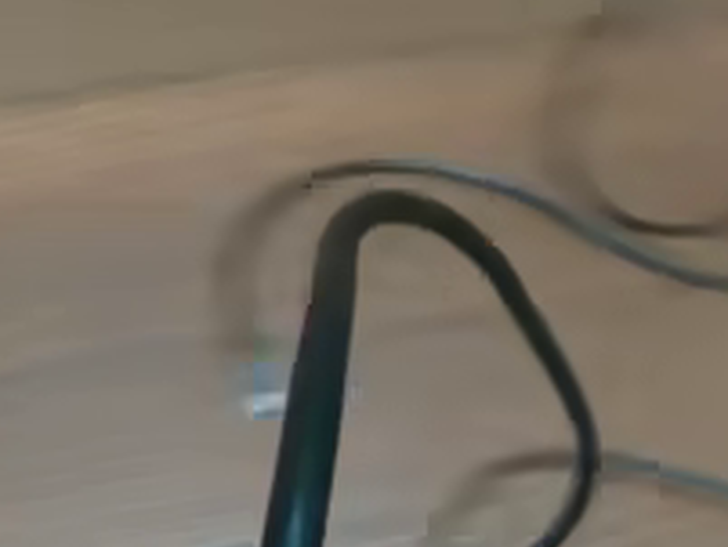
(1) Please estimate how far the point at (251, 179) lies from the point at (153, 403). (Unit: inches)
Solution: 5.2 inches
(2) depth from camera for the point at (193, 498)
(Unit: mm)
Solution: 459 millimetres
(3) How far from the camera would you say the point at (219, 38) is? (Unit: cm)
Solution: 58.8 centimetres
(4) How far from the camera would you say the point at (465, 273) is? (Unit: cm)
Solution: 54.1 centimetres
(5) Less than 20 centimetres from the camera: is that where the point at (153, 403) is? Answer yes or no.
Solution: No
